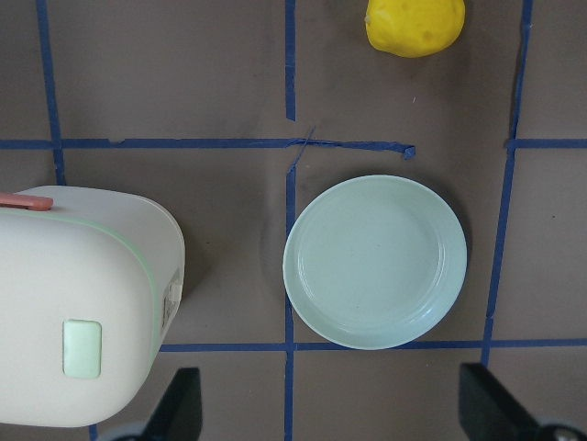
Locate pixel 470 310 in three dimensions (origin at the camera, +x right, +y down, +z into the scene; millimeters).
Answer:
(204, 109, 502)

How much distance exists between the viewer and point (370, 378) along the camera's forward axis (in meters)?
0.519

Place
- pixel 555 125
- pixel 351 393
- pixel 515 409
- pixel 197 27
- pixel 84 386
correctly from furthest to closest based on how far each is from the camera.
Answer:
1. pixel 351 393
2. pixel 555 125
3. pixel 197 27
4. pixel 84 386
5. pixel 515 409

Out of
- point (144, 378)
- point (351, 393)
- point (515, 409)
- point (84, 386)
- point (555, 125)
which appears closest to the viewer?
point (515, 409)

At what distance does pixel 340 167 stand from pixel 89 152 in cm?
26.6

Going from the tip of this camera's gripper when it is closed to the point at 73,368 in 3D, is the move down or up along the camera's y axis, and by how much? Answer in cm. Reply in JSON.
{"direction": "down", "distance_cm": 4.7}

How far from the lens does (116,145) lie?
1.457 feet

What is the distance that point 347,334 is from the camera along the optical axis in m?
0.486

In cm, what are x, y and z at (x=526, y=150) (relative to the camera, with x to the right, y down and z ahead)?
(24.6, -7.3, 45.8)

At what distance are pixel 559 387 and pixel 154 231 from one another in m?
0.524

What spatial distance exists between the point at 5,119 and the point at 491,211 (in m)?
0.527

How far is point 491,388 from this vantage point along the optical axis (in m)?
0.127

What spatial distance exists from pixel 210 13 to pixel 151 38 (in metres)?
0.063

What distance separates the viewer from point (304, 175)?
0.458 m

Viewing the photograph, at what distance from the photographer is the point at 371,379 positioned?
520 millimetres

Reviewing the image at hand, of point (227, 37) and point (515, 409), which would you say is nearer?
point (515, 409)

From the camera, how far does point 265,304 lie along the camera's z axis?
1.614 ft

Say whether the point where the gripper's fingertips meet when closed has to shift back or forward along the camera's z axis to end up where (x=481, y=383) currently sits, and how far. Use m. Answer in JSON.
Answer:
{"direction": "back", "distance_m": 0.029}

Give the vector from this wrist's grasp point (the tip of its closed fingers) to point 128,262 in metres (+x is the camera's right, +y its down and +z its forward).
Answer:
(-0.134, -0.028, 0.146)

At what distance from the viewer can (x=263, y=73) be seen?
432 mm

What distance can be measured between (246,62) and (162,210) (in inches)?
6.80

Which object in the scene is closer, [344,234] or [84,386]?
[84,386]

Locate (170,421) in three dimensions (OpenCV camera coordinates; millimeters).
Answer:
(-34, 54, 112)

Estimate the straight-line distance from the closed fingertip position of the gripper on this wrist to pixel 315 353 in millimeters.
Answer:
364

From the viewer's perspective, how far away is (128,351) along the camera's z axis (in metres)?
0.307

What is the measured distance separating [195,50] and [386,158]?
0.225 m
